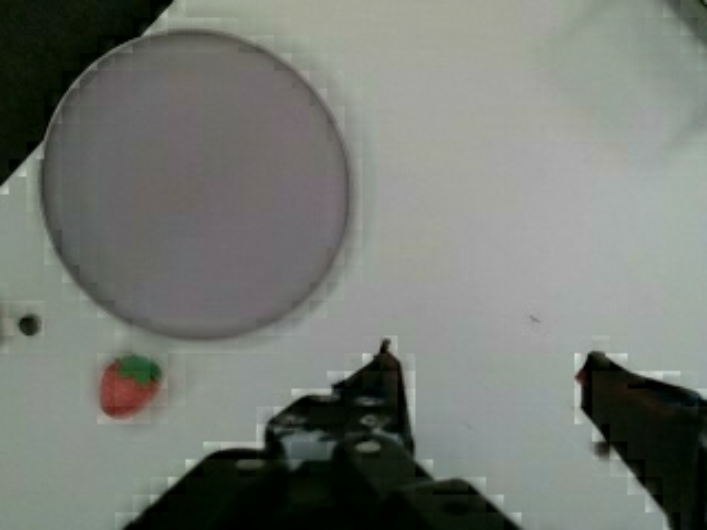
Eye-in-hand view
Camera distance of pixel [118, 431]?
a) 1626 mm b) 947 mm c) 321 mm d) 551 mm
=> d
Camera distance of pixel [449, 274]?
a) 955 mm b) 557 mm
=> b
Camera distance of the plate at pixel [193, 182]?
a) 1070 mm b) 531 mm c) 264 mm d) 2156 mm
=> b
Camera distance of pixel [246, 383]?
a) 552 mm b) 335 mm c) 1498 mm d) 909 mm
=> a
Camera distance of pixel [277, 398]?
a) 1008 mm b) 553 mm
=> b
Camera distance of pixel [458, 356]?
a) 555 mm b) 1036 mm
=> a
